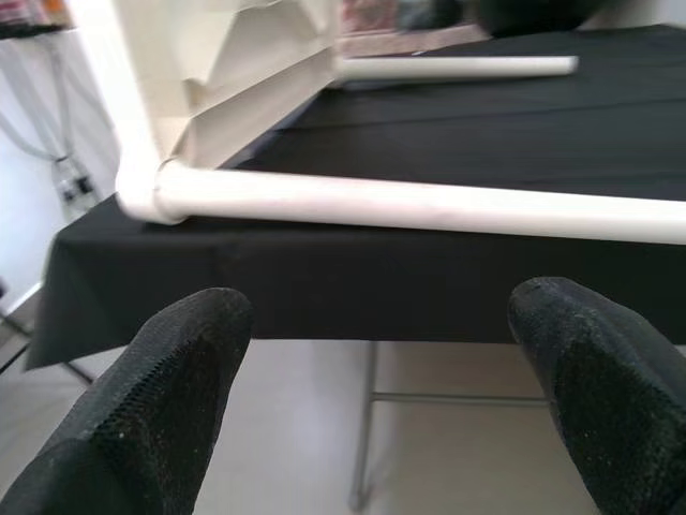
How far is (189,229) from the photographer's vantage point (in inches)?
12.42

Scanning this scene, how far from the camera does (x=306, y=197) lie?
0.275 metres

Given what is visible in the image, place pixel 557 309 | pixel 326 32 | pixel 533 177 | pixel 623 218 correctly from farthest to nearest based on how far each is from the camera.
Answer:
pixel 326 32, pixel 533 177, pixel 623 218, pixel 557 309

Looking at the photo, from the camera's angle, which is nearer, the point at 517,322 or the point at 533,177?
the point at 517,322

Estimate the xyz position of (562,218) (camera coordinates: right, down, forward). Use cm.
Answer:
(12.8, -2.0, 25.4)

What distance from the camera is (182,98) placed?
0.916ft

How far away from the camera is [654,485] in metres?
0.061

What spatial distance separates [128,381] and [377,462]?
983 mm

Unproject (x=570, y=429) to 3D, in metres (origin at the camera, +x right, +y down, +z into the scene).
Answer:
(0.041, 0.032, 0.077)

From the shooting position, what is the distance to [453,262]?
28.2 centimetres

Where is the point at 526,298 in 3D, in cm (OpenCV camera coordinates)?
(4.1, 1.0, 9.7)

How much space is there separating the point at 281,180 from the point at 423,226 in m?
0.096

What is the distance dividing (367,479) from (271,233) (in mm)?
789

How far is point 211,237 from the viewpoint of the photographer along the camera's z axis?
0.309m

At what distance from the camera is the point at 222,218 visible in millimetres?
317

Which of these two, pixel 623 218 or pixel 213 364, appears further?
pixel 623 218

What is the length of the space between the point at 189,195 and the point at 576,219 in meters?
0.239

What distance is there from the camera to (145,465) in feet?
0.198

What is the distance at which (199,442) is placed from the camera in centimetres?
6.9

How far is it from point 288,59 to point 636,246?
392mm

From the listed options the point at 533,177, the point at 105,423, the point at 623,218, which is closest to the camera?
the point at 105,423

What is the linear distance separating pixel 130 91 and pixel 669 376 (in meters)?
0.279

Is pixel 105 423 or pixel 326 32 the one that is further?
pixel 326 32
